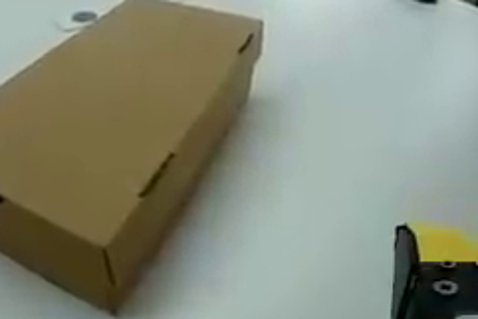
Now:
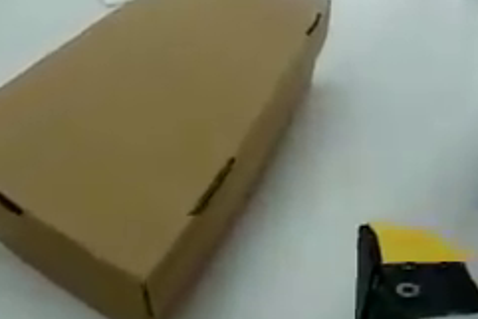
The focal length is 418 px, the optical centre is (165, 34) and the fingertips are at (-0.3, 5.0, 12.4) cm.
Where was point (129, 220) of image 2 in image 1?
[90, 200]
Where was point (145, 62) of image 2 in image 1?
[100, 79]
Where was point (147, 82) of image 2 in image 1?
[102, 95]
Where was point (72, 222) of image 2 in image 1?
[45, 206]
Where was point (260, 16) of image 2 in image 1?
[200, 39]
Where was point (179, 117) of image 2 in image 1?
[129, 123]
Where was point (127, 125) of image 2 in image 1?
[87, 130]
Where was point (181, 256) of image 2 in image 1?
[136, 233]
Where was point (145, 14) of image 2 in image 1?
[99, 39]
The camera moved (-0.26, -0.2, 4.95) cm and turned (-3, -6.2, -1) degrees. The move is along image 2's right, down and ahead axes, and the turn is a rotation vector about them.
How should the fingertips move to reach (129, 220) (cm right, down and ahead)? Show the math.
In image 1: (90, 200)
Lens distortion: large, but it mostly cancels out here
With the camera's turn undone = (90, 200) rotated by (3, 6.2, 1) degrees = (134, 172)
Disparity in y = 172 - 220 = -48 px
Pixels from centre = 172 - 34 = 138 px
Depth = (focal length · move down - pixels from centre · move ahead) / disparity = (418 · (-0.2) - 138 · 4.95) / (-48) = (-83.6 - 683.1) / (-48) = -766.7 / (-48) = 16.0 cm
Right of the camera ≈ -1.5 cm
Down from the camera ≈ 7.7 cm
From the fingertips = (right, down, depth) - fingertips = (-1.5, 7.7, 16.0) - (-0.3, 5.0, 12.4) = (-1.2, 2.7, 3.6) cm
Is that point where the fingertips would close? no
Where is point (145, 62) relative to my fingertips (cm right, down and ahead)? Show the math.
In image 1: (100, 79)
Lens distortion: small
With the camera's turn undone = (100, 79) rotated by (3, 6.2, 1) degrees = (145, 56)
Disparity in y = 56 - 62 = -6 px, too small to triangulate
Depth ≈ 28.0 cm
Right of the camera = (x - centre x) · depth / focal length = (145 - 165) · 28.0 / 418 = -1.3 cm
Down from the camera = (y - centre y) · depth / focal length = (62 - 34) · 28.0 / 418 = 1.9 cm
From the fingertips = (right, down, depth) - fingertips = (-1.3, 1.9, 28.0) - (-0.3, 5.0, 12.4) = (-1.0, -3.1, 15.6) cm
Is that point where the fingertips would close? no
